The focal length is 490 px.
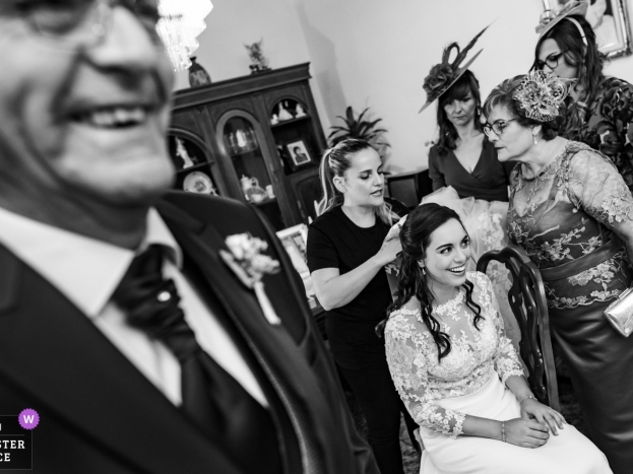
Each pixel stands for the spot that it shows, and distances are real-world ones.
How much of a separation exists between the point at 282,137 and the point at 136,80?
4.47 meters

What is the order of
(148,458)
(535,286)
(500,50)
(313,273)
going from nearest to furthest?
1. (148,458)
2. (535,286)
3. (313,273)
4. (500,50)

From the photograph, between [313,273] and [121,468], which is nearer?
[121,468]

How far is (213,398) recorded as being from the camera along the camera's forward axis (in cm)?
42

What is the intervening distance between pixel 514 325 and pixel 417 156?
2563mm

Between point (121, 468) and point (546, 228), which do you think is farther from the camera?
point (546, 228)

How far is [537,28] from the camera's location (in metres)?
2.22

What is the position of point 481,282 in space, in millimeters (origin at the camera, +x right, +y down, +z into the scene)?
(613, 170, 1833)

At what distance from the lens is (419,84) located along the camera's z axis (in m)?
4.10

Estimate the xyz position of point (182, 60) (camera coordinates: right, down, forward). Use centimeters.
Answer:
(-60, -79, 222)

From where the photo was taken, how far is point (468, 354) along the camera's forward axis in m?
1.68

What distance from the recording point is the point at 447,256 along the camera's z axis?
171 centimetres

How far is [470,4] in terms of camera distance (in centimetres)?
344

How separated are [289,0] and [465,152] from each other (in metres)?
3.38

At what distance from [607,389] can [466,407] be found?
0.57m

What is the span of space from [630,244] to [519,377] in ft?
1.95

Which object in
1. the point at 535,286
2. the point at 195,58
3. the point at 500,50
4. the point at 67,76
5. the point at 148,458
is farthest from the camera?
the point at 195,58

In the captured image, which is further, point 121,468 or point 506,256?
point 506,256

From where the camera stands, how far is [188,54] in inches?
87.6

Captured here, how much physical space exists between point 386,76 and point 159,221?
4.24 metres

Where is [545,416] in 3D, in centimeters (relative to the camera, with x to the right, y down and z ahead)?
(74, 58, 159)

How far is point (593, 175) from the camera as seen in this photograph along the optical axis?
1.63 metres

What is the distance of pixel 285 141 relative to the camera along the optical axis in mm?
4698
